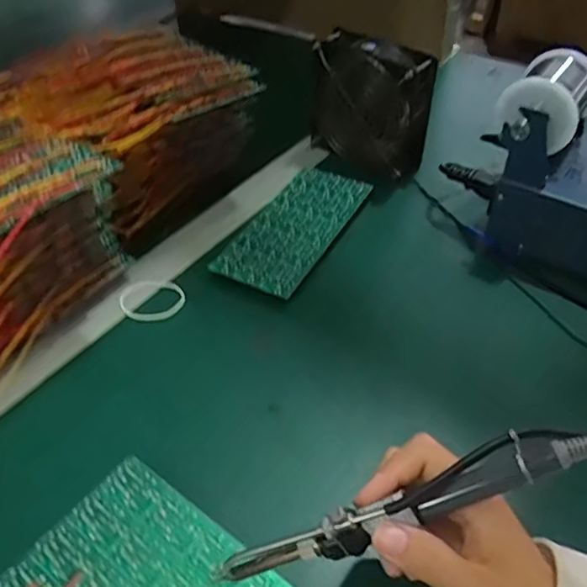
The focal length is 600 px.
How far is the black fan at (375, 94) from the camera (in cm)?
58.9
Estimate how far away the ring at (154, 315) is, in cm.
49.7
